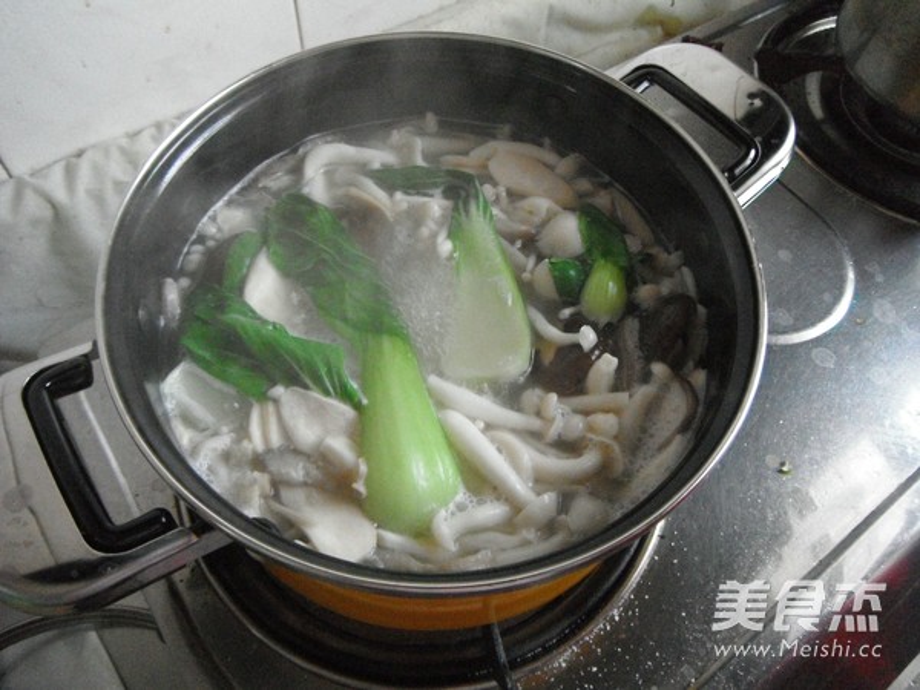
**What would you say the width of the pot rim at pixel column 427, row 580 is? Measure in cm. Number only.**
20.1

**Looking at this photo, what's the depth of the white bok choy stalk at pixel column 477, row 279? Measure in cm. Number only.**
48.7

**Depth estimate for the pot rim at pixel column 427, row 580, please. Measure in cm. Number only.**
36.3

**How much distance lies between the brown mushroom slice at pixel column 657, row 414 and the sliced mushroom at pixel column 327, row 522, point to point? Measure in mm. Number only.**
134

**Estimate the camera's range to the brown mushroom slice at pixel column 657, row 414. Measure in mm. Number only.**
458

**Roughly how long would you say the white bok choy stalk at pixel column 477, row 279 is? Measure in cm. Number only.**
9.2

